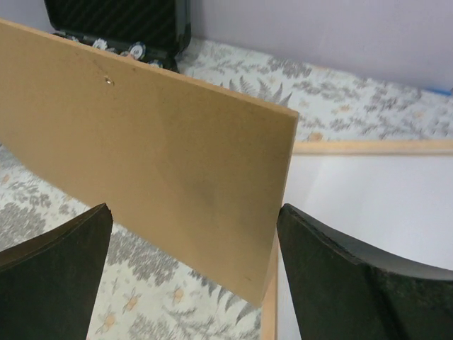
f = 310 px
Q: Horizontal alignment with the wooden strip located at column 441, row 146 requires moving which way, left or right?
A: right
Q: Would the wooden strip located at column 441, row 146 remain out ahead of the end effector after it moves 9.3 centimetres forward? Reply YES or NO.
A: YES
